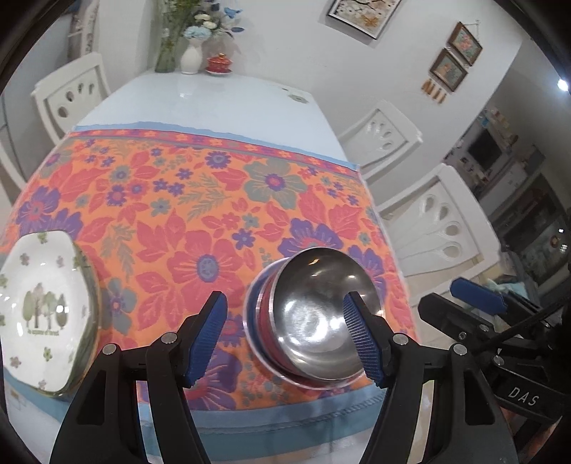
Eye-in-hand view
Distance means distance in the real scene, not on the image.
As the crow flies, point column 233, row 105 to point column 150, row 353 is 66.8 cm.
The depth of point column 423, row 285 is 54.0 cm.
Of point column 350, row 120 and point column 401, row 139, the lower depth value goes to point column 401, row 139.
From the lens, point column 150, row 353 is about 6.2 cm away.
The distance from the camera to point column 233, row 105 is 55.5 cm.
The depth of point column 338, row 123 is 105.0 cm.
